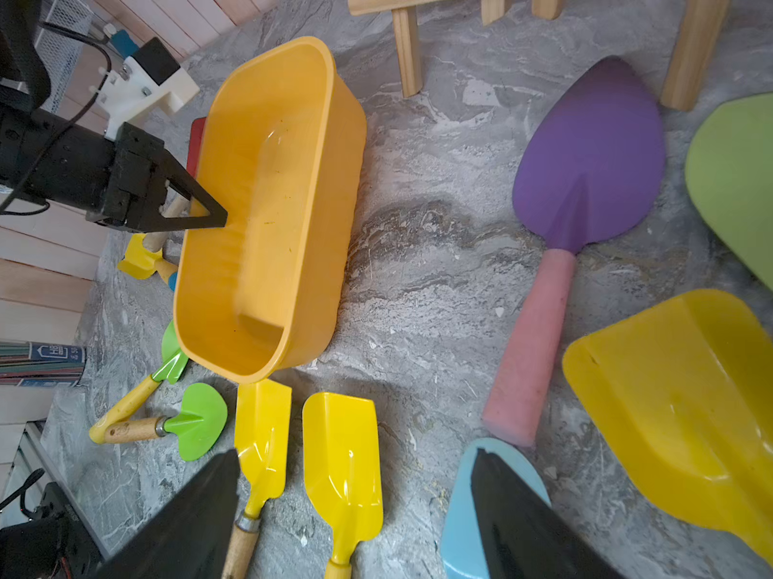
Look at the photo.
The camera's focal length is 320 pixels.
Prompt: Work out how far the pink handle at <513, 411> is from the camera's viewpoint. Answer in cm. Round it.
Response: I'd estimate 16 centimetres.

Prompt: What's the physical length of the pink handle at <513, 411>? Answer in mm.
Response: It comes to about 105 millimetres.

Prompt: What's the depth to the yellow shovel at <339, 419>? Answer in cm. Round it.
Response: Looks like 24 centimetres.

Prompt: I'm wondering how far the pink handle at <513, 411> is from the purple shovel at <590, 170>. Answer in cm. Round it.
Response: roughly 14 centimetres

